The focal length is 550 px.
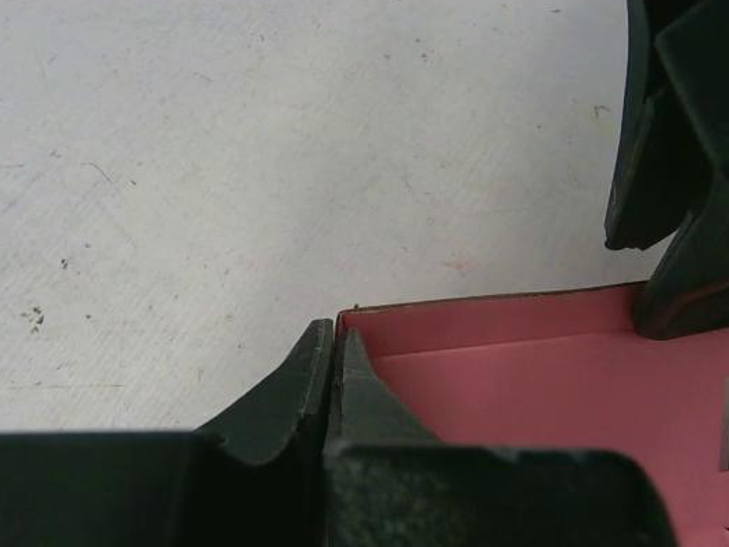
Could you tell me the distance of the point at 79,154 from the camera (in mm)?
254

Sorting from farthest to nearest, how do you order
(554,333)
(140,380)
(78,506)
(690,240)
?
(140,380)
(554,333)
(690,240)
(78,506)

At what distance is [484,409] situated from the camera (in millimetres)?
184

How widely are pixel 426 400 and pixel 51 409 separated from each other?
14.8 centimetres

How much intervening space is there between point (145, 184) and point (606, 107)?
0.215m

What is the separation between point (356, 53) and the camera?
0.881 feet

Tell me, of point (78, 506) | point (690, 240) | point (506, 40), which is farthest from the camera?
point (506, 40)

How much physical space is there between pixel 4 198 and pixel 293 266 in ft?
0.464

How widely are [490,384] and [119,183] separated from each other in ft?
0.606

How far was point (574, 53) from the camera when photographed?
0.865 feet

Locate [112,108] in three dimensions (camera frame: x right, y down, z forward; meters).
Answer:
(-0.123, -0.081, 0.262)

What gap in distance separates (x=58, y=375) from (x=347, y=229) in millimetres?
133

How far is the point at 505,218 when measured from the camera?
234 mm

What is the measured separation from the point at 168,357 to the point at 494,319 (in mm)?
129

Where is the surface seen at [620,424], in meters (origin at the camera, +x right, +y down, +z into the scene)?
(0.088, 0.052, 0.187)

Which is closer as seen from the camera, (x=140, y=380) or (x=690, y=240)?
(x=690, y=240)

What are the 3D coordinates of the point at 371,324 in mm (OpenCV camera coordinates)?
(2, 15, 164)

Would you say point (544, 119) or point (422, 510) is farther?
point (544, 119)

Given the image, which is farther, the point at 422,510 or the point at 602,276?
the point at 602,276

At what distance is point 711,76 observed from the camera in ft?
0.315

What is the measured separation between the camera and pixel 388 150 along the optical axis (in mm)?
248

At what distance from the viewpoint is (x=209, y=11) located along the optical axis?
0.282 metres

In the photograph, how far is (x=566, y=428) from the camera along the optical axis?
186 mm
